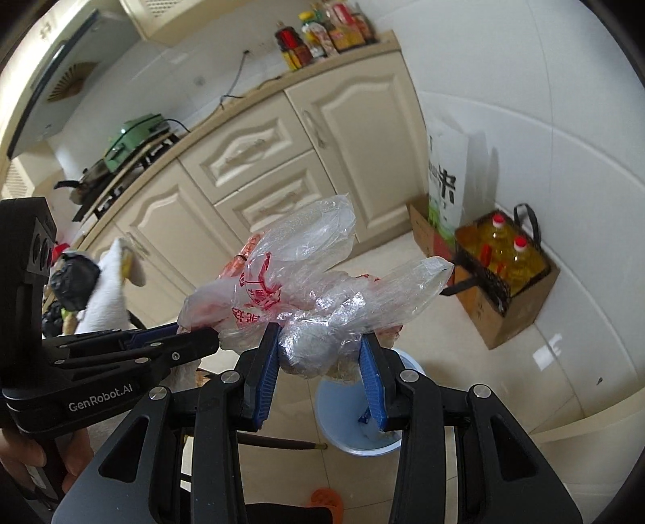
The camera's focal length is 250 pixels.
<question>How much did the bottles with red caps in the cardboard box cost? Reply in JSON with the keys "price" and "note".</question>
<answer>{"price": null, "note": "The price can't be told from the photo."}</answer>
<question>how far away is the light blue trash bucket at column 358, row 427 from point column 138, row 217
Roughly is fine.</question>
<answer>1.00 m</answer>
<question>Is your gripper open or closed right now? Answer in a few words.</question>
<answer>Open, with fingers apart.</answer>
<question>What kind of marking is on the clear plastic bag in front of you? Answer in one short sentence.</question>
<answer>It has red printed characters on it.</answer>
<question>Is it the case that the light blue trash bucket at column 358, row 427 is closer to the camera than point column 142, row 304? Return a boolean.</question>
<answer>True</answer>
